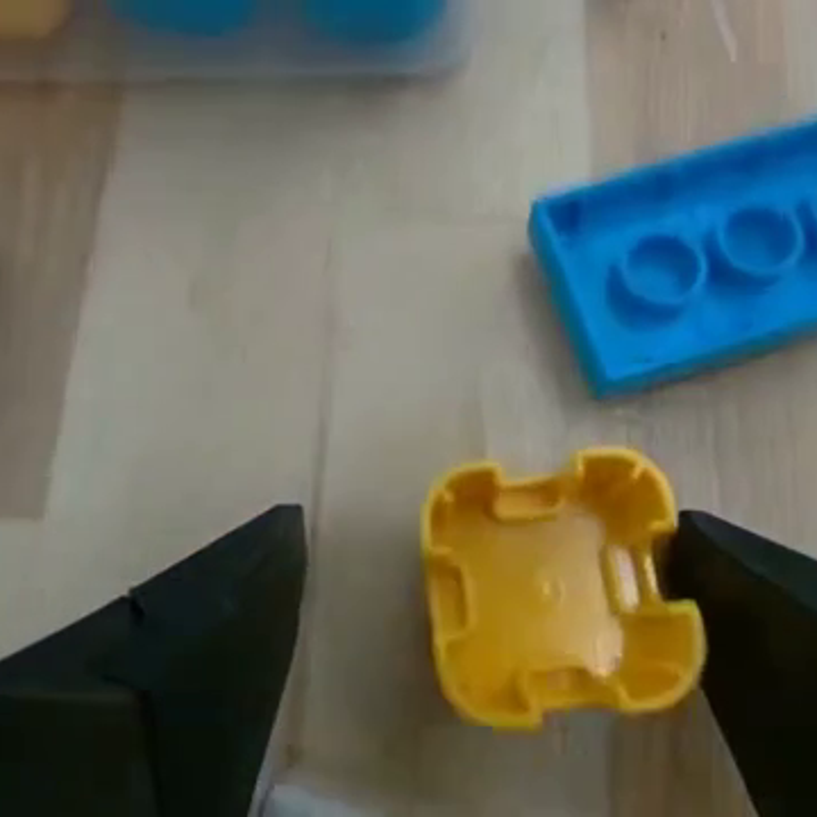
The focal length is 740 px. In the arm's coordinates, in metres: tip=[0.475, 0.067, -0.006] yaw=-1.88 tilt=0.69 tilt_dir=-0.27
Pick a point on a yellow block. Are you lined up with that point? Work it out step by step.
Yellow block: pixel (561, 588)
Spot straight below the gripper: (491, 537)
Error right in the image ≈ 0.009 m
Error up in the image ≈ -0.008 m
Image right, in the arm's axes = (cos(yaw), sin(yaw)) = (cos(-1.88), sin(-1.88)) = (-0.304, -0.953)
Image up, in the arm's axes = (-sin(yaw), cos(yaw)) = (0.953, -0.304)
Move = error right · image right + error up · image up = 0.009 · (-0.304, -0.953) + (-0.008) · (0.953, -0.304) = (-0.010, -0.006) m
Goal = tip + move = (0.475, 0.067) + (-0.010, -0.006) = (0.465, 0.061) m
Length of the move = √((-0.010)² + (-0.006)²) = 0.012 m
Lined up (within 0.02 m)? 0.012 < 0.02, so yes
